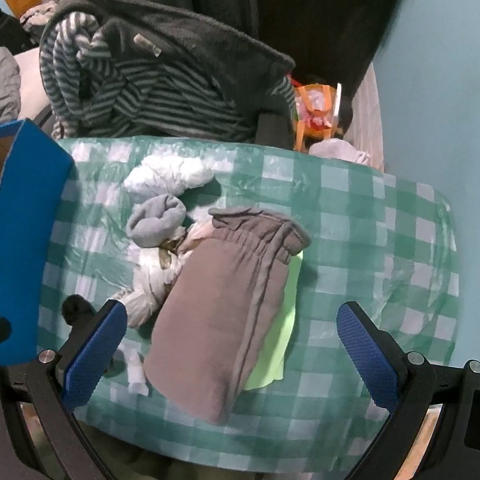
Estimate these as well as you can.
Across, is the brown cloth at (216, 317) bigger than 41 mm?
A: No
B: Yes
B
